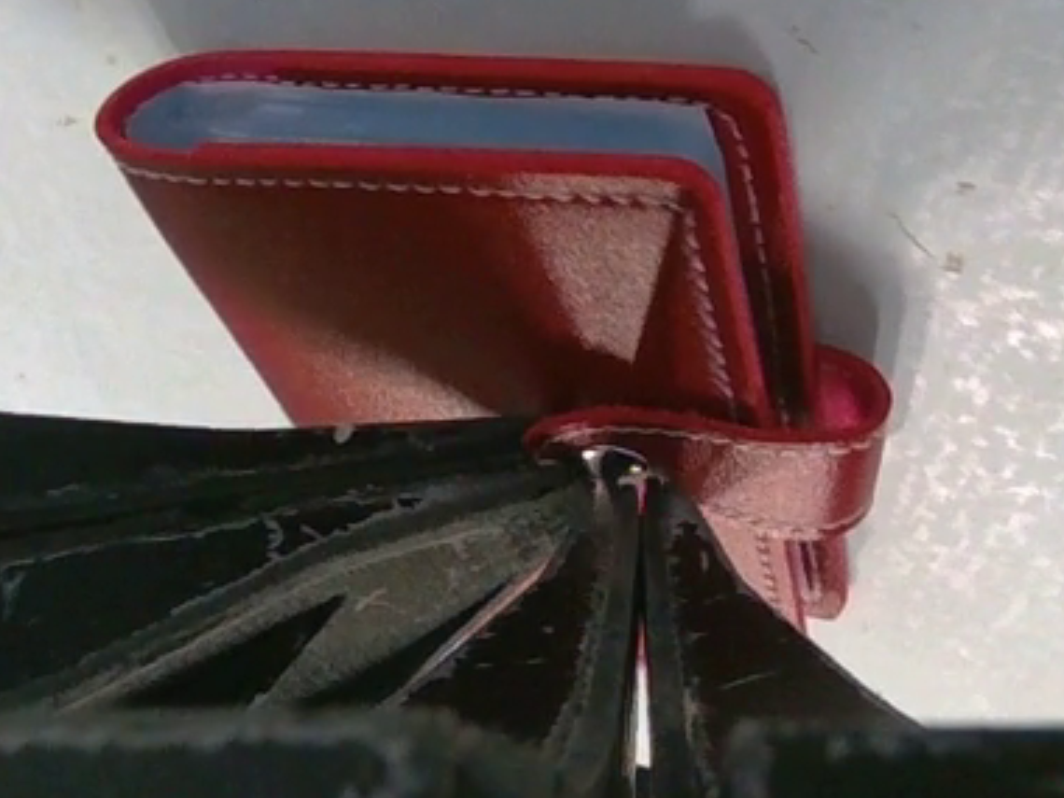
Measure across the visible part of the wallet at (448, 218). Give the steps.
Real size ≈ 9.5 cm
Edges: (120, 87), (889, 395)
Apparent size = √((889 − 120)² + (395 − 87)²) = 828 px
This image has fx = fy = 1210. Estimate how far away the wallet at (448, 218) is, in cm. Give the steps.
Depth = focal length × real size / apparent size = 1210 × 9.5 / 828 = 13.9 cm
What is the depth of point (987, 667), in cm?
19.6
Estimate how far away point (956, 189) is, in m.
0.12
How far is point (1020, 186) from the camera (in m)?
0.12
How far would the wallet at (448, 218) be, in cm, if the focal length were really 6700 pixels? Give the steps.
Depth = focal length × real size / apparent size = 6700 × 9.5 / 828 = 76.9 cm
